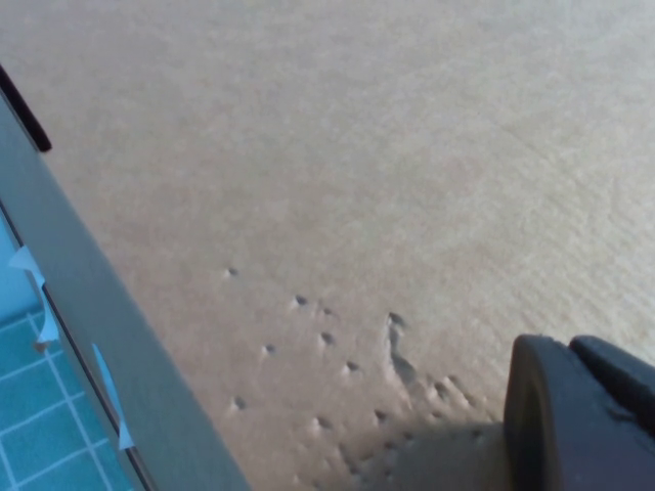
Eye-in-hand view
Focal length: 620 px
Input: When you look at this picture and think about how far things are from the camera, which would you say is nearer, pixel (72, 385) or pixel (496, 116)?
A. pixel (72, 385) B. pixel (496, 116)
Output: B
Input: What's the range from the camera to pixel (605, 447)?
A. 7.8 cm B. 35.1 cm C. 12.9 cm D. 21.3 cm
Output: A
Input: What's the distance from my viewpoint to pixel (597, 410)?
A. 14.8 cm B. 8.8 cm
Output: B
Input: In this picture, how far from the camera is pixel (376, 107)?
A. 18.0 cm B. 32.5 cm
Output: A
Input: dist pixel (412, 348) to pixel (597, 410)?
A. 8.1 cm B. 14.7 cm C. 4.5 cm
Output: C
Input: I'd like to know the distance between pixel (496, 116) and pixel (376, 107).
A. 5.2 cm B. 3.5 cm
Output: B
